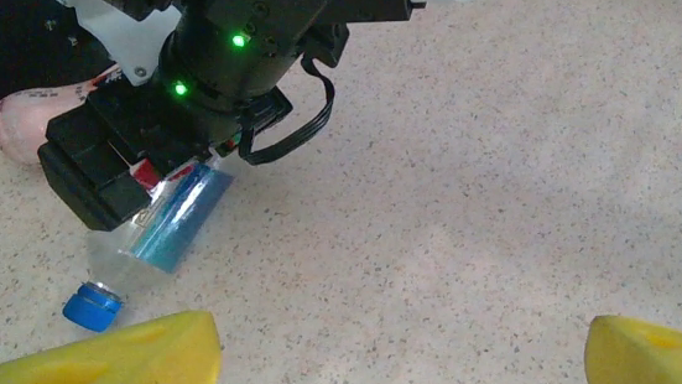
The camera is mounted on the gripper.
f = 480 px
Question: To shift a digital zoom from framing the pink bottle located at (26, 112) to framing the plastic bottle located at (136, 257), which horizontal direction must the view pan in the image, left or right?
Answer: right

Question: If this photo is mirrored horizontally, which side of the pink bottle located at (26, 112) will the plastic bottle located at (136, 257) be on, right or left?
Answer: left

